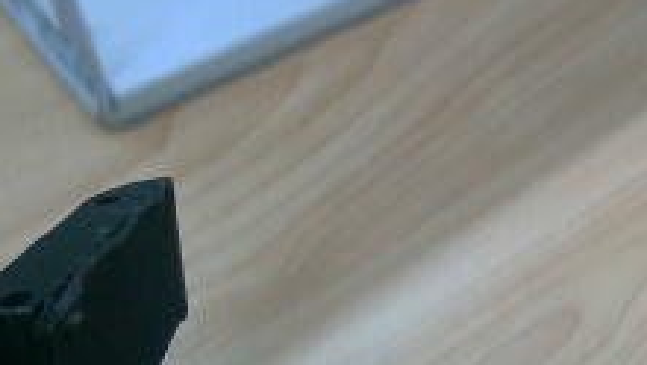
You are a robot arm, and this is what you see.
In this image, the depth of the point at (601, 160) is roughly 7.9 inches.
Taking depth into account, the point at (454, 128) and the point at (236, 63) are 3.1 inches apart.
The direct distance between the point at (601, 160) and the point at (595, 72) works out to 1.7 inches.
